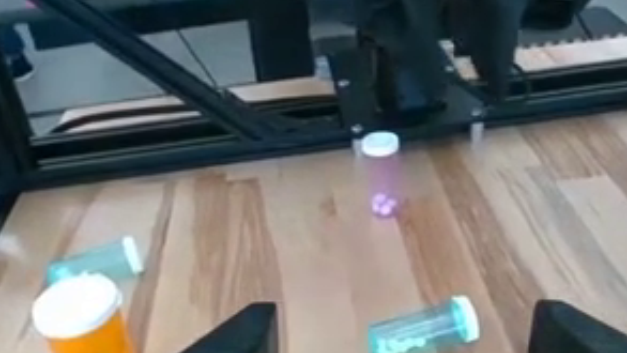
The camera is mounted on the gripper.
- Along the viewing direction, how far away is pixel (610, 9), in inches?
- 132.2 inches
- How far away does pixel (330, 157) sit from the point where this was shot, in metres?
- 0.626 metres
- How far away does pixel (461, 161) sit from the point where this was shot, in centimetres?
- 59.4 centimetres
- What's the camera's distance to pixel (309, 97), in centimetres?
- 71.3 centimetres
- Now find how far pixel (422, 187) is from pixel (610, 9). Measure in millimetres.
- 3221 millimetres
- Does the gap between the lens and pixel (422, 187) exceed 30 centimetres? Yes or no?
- yes
